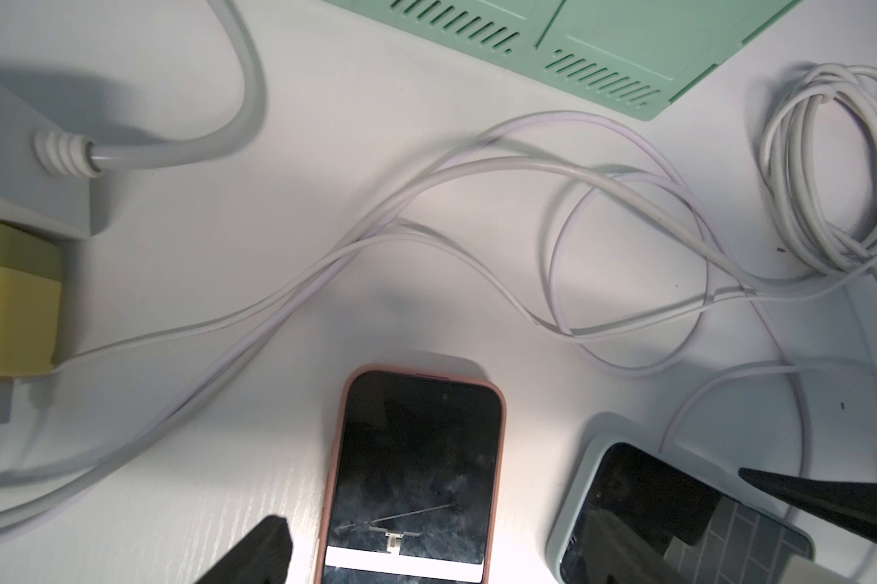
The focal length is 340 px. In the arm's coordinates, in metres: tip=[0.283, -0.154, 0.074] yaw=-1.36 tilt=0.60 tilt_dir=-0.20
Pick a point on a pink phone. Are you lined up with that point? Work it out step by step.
Pink phone: at (405, 535)
Where the gripper would land if lowered straight down: (407, 455)
Error right in the image ≈ -0.001 m
Error up in the image ≈ -0.029 m
Image right, in the arm's axes = (cos(yaw), sin(yaw)) = (cos(-1.36), sin(-1.36)) = (0.209, -0.978)
Image up, in the arm's axes = (-sin(yaw), cos(yaw)) = (0.978, 0.209)
Move = error right · image right + error up · image up = -0.001 · (0.209, -0.978) + (-0.029) · (0.978, 0.209) = (-0.029, -0.005) m
Target = tip + move = (0.283, -0.154) + (-0.029, -0.005) = (0.254, -0.159) m
Distance to move = √((-0.029)² + (-0.005)²) = 0.029 m
Lined up (within 0.02 m)? 0.029 ≥ 0.02, so no
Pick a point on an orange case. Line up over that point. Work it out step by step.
Orange case: at (374, 367)
Where the gripper would land if lowered straight down: (407, 455)
Error right in the image ≈ -0.014 m
Error up in the image ≈ 0.035 m
Image right, in the arm's axes = (cos(yaw), sin(yaw)) = (cos(-1.36), sin(-1.36)) = (0.209, -0.978)
Image up, in the arm's axes = (-sin(yaw), cos(yaw)) = (0.978, 0.209)
Move = error right · image right + error up · image up = -0.014 · (0.209, -0.978) + 0.035 · (0.978, 0.209) = (0.031, 0.021) m
Target = tip + move = (0.283, -0.154) + (0.031, 0.021) = (0.314, -0.133) m
Distance to move = √(0.031² + 0.021²) = 0.037 m
Already lined up (within 0.02 m)? 0.037 ≥ 0.02, so no
